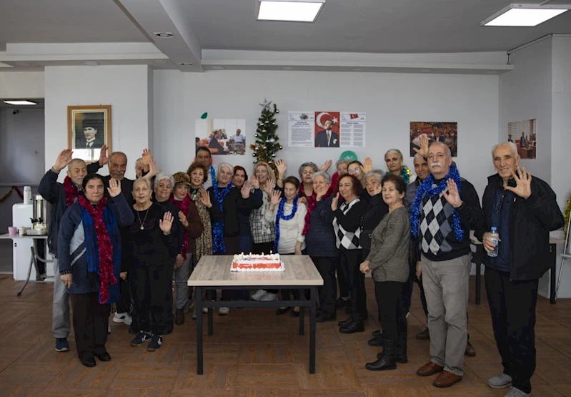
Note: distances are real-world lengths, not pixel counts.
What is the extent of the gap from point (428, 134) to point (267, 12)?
12.8 ft

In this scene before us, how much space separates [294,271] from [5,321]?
3.36 metres

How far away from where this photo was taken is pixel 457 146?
798 cm

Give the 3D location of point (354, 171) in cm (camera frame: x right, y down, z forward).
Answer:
(76, -30, 555)

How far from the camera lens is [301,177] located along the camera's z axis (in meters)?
5.75

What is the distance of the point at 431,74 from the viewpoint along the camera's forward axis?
7898 millimetres

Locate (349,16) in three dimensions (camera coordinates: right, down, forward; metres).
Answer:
(0.74, -2.08, 5.76)

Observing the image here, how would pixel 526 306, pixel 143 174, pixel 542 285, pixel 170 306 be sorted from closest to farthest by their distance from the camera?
1. pixel 526 306
2. pixel 170 306
3. pixel 143 174
4. pixel 542 285

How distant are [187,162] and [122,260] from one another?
340 cm

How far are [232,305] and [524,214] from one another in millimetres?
2180

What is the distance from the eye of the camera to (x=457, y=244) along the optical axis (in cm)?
357

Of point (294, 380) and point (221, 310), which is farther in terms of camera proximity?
point (221, 310)

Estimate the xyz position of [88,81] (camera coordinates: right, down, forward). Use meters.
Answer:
(-2.88, -1.70, 7.34)

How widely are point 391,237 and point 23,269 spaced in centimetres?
579

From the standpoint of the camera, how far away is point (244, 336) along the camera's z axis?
4824 mm

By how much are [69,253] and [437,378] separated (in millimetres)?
3008

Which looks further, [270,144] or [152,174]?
[270,144]

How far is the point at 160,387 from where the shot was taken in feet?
12.1

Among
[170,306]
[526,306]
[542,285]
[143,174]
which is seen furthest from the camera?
[542,285]

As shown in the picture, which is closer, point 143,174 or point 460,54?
point 143,174

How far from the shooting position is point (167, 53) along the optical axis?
6.36 metres

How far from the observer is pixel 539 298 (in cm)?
642

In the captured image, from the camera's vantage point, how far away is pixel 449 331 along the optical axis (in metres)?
3.72
